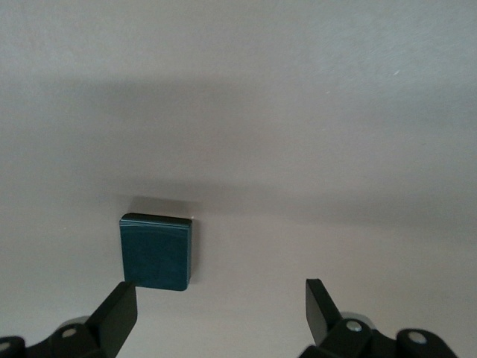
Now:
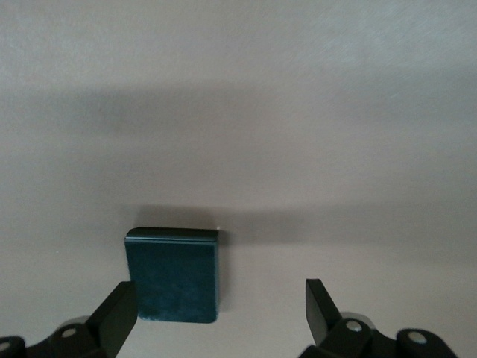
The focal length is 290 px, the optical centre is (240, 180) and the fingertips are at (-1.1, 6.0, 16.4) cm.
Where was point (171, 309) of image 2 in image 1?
[151, 278]
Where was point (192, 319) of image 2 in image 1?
[167, 287]
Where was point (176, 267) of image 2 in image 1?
[158, 245]
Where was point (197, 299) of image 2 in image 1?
[173, 271]
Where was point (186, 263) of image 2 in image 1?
[166, 242]
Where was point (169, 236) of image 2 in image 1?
[154, 221]
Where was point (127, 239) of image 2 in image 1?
[121, 221]
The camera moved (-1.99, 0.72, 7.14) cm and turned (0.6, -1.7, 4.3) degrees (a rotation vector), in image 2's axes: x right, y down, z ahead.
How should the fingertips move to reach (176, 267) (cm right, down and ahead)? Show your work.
In image 1: (158, 245)
Lens distortion: small
Without the rotation = (158, 245) rotated by (-0.6, 1.7, -4.3) degrees = (172, 253)
Parallax in y = 253 − 267 = -14 px
Pixels from centre = 253 − 180 = 73 px
Depth = (focal length × move down − pixels from centre × move ahead) / parallax = (290 × 0.72 − 73 × 7.14) / (-14) = (208.8 − 521.22) / (-14) = -312.42 / (-14) = 22.3 cm
Right of the camera = (x − centre x) × depth / focal length = (176 − 240) × 22.3 / 290 = -4.9 cm
Down from the camera = (y − centre y) × depth / focal length = (267 − 180) × 22.3 / 290 = 6.7 cm
Offset = (right, down, depth) − fingertips = (-4.9, 6.7, 22.3) − (-1.1, 6.0, 16.4) = (-3.8, 0.7, 5.9) cm
Between the fingers? no
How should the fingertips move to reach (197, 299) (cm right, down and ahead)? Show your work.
In image 1: (173, 271)
Lens distortion: small
Without the rotation = (173, 271) rotated by (-0.6, 1.7, -4.3) degrees = (189, 278)
Parallax in y = 278 − 299 = -21 px
Pixels from centre = 278 − 180 = 98 px
Depth = (focal length × move down − pixels from centre × move ahead) / parallax = (290 × 0.72 − 98 × 7.14) / (-21) = (208.8 − 699.72) / (-21) = -490.92 / (-21) = 23.4 cm
Right of the camera = (x − centre x) × depth / focal length = (197 − 240) × 23.4 / 290 = -3.5 cm
Down from the camera = (y − centre y) × depth / focal length = (299 − 180) × 23.4 / 290 = 9.6 cm
Offset = (right, down, depth) − fingertips = (-3.5, 9.6, 23.4) − (-1.1, 6.0, 16.4) = (-2.4, 3.6, 7.0) cm
Between the fingers? no
